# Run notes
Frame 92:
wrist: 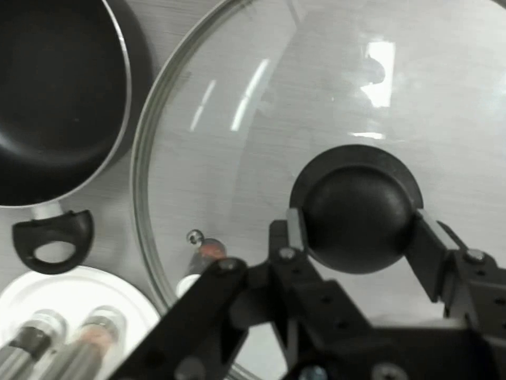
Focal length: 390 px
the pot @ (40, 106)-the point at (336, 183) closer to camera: point at (336, 183)
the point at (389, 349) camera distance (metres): 0.076
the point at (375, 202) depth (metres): 0.147
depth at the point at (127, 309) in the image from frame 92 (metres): 0.506
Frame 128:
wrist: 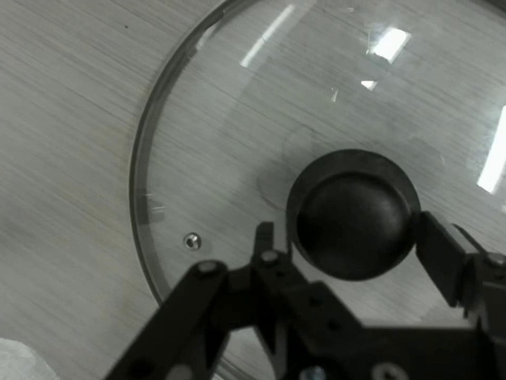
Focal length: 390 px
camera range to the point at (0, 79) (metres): 0.252
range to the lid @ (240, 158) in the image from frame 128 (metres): 0.219
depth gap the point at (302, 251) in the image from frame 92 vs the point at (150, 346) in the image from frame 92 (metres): 0.039
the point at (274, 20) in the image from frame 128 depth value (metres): 0.203
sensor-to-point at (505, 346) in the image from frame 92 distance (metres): 0.076
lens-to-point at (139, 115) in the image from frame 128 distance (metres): 0.232
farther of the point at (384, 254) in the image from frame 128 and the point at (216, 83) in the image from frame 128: point at (216, 83) in the image from frame 128
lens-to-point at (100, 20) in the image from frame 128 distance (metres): 0.229
